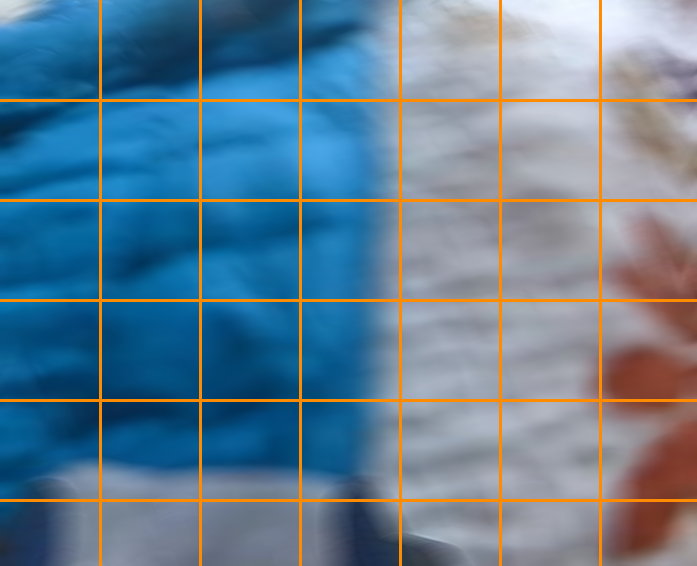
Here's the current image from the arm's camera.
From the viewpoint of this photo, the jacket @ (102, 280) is 210 mm away.
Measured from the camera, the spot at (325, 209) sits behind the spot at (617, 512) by 49 mm.
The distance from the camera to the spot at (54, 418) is 179 mm.
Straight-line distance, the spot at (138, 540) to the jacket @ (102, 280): 110 mm.
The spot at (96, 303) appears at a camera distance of 204 mm.
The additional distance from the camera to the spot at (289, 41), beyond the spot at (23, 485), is 142 mm.
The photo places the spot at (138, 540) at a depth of 136 mm.
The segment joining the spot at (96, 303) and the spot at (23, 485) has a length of 73 mm.
